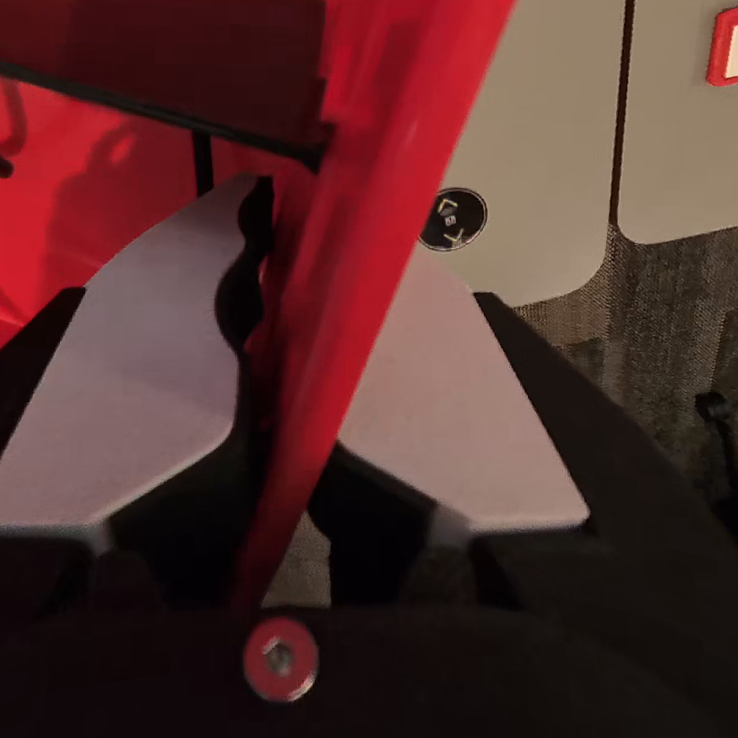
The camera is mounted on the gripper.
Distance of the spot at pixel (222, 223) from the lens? approx. 105 mm
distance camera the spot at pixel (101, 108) approx. 144 mm
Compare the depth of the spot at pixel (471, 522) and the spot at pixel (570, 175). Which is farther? the spot at pixel (570, 175)
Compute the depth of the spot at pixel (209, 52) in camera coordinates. approx. 92 mm
